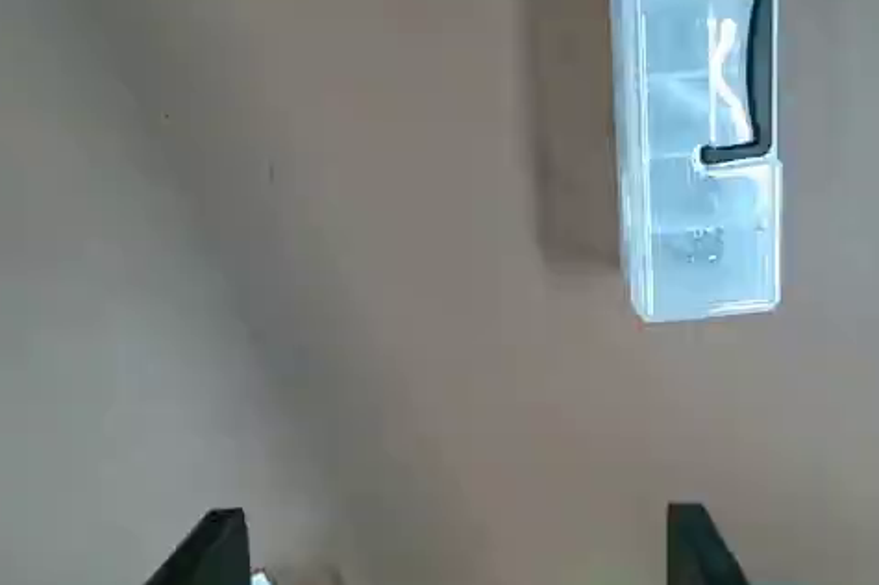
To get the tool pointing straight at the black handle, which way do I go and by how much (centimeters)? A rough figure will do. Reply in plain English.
18 cm right and 15 cm up, roughly.

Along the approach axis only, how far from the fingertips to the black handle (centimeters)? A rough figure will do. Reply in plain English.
35 cm in the pointing direction.

